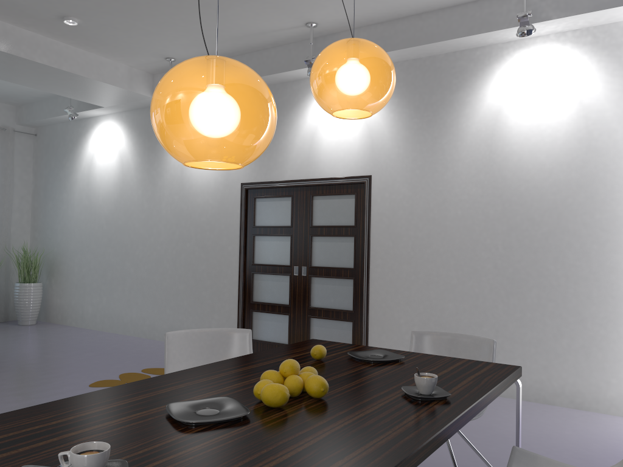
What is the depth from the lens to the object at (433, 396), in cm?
191.1
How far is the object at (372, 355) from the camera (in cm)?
254.5
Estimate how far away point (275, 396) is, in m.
1.693
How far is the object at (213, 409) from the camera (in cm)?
164.9
